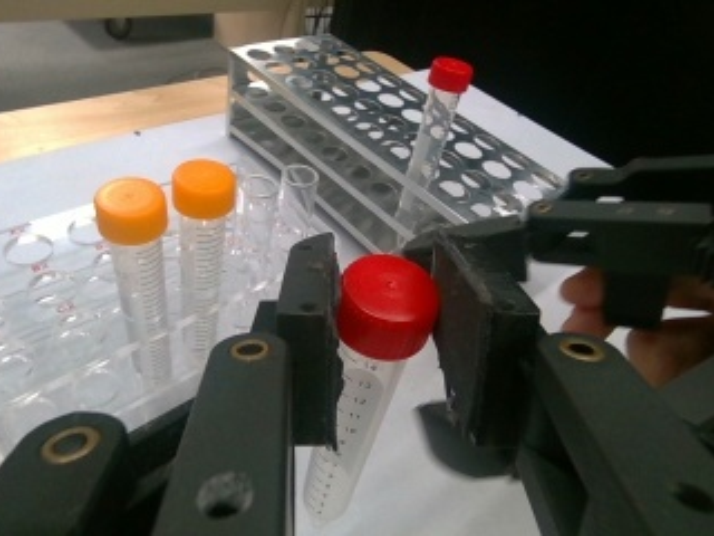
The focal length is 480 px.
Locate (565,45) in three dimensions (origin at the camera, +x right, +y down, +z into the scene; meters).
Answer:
(0.427, -0.456, 1.006)

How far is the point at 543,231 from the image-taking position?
161mm

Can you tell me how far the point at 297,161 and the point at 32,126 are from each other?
0.761ft

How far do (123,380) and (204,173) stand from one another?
9.2cm

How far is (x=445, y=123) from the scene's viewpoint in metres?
0.26

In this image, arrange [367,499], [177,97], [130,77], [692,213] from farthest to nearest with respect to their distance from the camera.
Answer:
1. [130,77]
2. [177,97]
3. [367,499]
4. [692,213]

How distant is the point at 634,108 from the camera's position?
946mm

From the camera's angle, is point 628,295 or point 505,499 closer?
point 628,295

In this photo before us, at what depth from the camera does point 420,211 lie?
0.935 feet

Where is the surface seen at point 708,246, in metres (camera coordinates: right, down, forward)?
(0.098, -0.006, 0.139)

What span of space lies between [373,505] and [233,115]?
11.75 inches

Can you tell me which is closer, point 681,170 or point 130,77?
point 681,170

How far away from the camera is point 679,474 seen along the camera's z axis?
0.157 ft

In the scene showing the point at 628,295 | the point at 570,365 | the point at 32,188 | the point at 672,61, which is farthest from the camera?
the point at 672,61

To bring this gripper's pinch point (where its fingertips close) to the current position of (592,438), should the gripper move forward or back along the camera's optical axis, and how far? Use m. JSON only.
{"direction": "back", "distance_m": 0.060}

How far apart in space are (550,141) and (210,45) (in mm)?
2041

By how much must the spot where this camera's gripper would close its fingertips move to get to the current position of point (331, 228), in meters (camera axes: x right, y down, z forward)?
(-0.024, -0.034, 0.232)

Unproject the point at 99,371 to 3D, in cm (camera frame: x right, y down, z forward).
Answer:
(-9.5, 3.8, 17.3)

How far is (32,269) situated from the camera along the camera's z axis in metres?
0.18

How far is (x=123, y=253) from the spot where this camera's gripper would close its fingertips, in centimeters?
8.5

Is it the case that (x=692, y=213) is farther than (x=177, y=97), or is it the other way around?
(x=177, y=97)

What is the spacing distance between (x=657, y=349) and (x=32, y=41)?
7.712 ft

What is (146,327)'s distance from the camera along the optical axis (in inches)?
6.86

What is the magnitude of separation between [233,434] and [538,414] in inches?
1.66

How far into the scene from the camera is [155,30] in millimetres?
2143

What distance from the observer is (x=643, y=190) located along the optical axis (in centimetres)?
18.7

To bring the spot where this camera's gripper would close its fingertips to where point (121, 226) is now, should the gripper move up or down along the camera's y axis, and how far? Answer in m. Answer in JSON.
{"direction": "up", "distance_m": 0.018}
